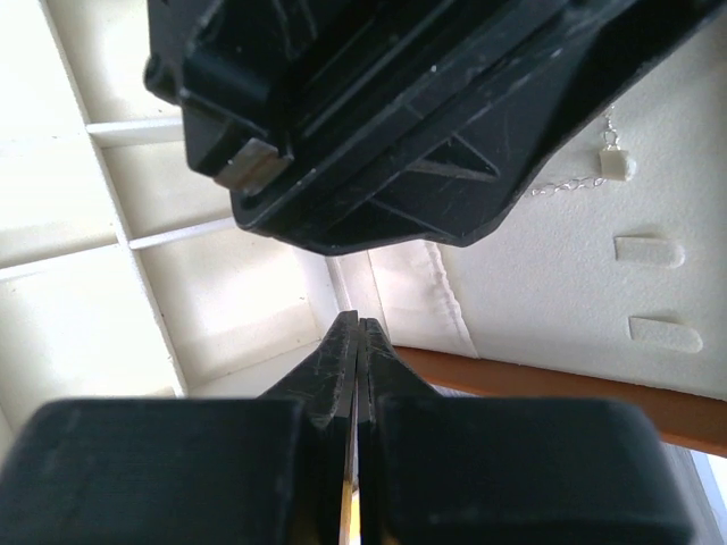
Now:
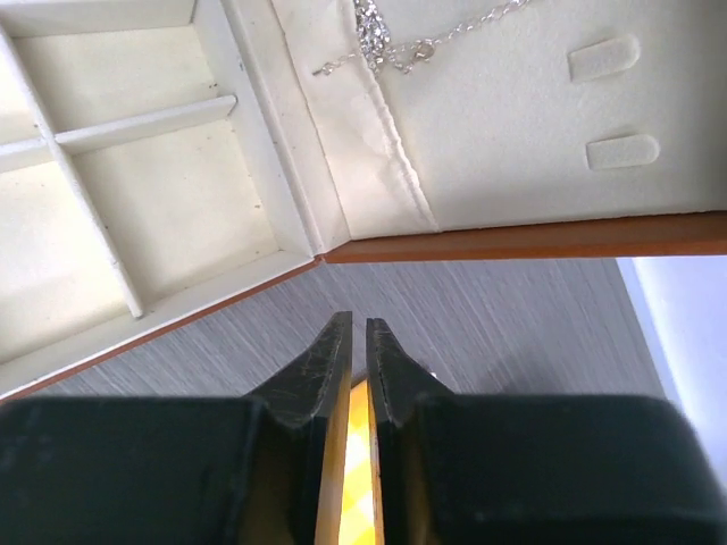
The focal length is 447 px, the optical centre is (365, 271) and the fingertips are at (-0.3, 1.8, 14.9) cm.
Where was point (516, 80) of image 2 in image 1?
[562, 246]
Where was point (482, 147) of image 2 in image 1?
[525, 294]
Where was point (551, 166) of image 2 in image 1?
[593, 327]
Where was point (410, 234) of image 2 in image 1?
[448, 353]
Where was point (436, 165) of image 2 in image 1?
[480, 300]
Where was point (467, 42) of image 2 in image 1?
[516, 204]
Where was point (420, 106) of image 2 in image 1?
[467, 248]
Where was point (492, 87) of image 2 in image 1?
[538, 247]
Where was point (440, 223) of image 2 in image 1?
[479, 350]
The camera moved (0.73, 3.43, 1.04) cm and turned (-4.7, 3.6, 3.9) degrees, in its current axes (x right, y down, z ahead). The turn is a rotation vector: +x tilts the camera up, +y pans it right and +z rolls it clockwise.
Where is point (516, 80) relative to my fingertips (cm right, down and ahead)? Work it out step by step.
Match in image 1: (562, 246)
Lens distortion: small
Without the rotation = (562, 246) rotated by (4.7, -3.6, -3.9) degrees = (528, 198)
Disparity in y = 198 − 80 = 118 px
Pixels from centre = 198 − 271 = -73 px
Depth = (focal length × move down − pixels from centre × move ahead) ÷ disparity = (447 × 3.43 − (-73) × 1.04) ÷ 118 = (1533.21 − (-75.92)) ÷ 118 = 1609.13 ÷ 118 = 13.6 cm
Right of the camera = (x − centre x) × depth ÷ focal length = (516 − 365) × 13.6 ÷ 447 = 4.6 cm
Down from the camera = (y − centre y) × depth ÷ focal length = (80 − 271) × 13.6 ÷ 447 = -5.8 cm
Offset = (right, down, depth) − fingertips = (4.6, -5.8, 13.6) − (-0.3, 1.8, 14.9) = (4.9, -7.6, -1.3) cm
Between the fingers? no
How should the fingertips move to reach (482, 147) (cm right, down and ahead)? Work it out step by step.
Match in image 1: (525, 294)
Lens distortion: small
Without the rotation = (525, 294) rotated by (4.7, -3.6, -3.9) degrees = (494, 247)
Disparity in y = 247 − 147 = 100 px
Pixels from centre = 247 − 271 = -24 px
Depth = (focal length × move down − pixels from centre × move ahead) ÷ disparity = (447 × 3.43 − (-24) × 1.04) ÷ 100 = (1533.21 − (-24.96)) ÷ 100 = 1558.17 ÷ 100 = 15.6 cm
Right of the camera = (x − centre x) × depth ÷ focal length = (482 − 365) × 15.6 ÷ 447 = 4.1 cm
Down from the camera = (y − centre y) × depth ÷ focal length = (147 − 271) × 15.6 ÷ 447 = -4.3 cm
Offset = (right, down, depth) − fingertips = (4.1, -4.3, 15.6) − (-0.3, 1.8, 14.9) = (4.4, -6.1, 0.7) cm
Between the fingers? no
